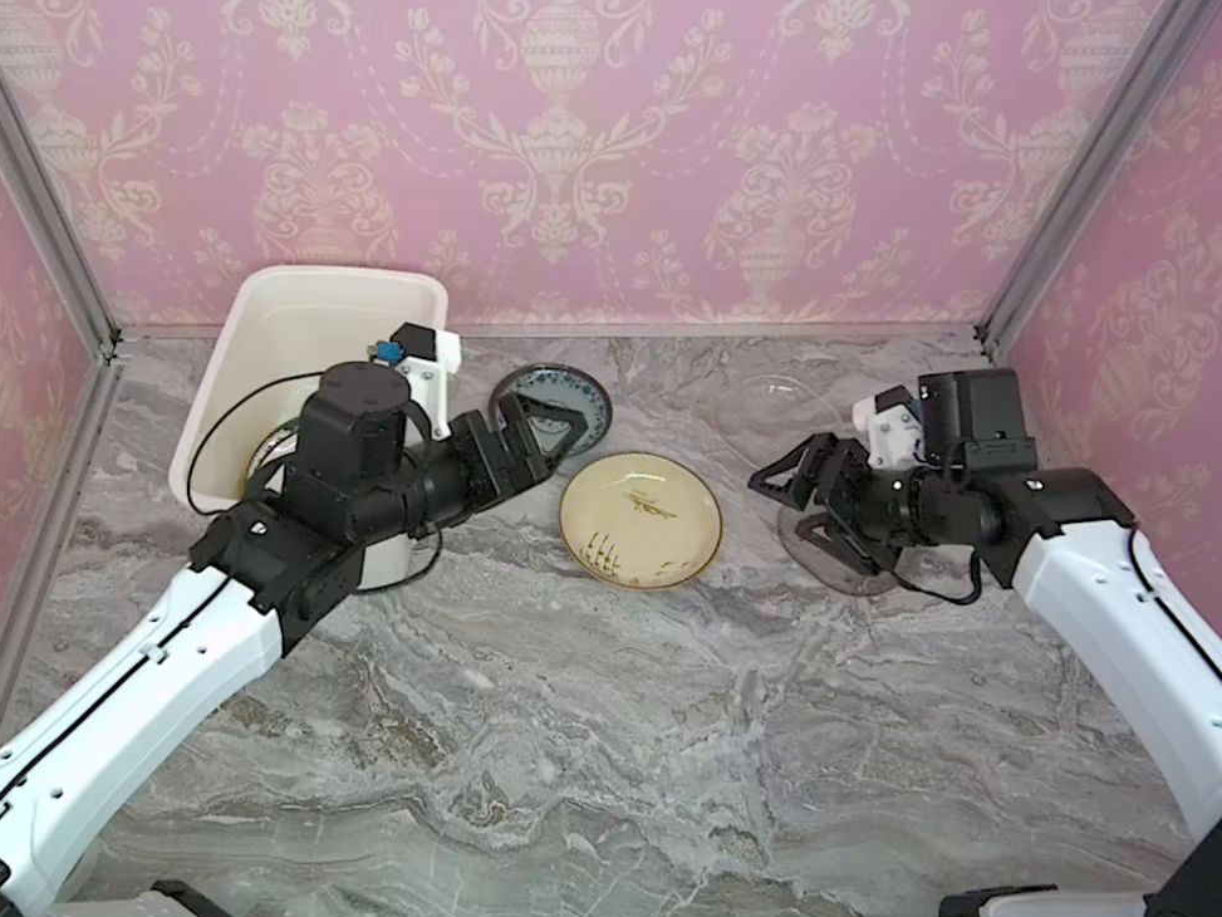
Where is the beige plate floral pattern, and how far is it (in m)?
(642, 519), 1.045 m
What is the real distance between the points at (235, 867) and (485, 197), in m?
0.75
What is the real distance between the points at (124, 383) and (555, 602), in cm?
63.4
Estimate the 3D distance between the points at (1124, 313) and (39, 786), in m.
1.13
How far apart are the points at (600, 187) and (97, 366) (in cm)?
71.9
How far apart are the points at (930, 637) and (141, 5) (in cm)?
102.6
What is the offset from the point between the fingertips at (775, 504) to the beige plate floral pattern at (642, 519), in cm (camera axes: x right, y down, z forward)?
-8.6, 3.7, 21.5
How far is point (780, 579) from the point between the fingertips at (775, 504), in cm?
20.5
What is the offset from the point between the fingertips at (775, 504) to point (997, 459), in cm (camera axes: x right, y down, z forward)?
9.6, -4.8, -19.2
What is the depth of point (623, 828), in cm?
84.2
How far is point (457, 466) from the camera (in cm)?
65.1
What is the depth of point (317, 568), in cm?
54.9
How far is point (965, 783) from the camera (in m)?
0.87
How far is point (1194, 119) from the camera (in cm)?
93.5
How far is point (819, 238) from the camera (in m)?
1.16
